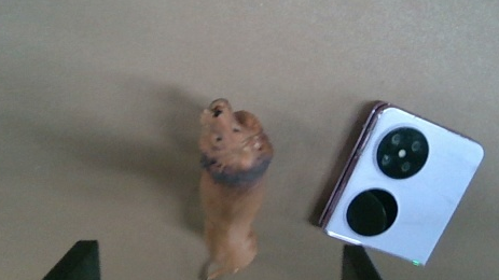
Edge to edge, the phone spans 7.0 centimetres.
The range from the camera to the phone is 22.9 centimetres.
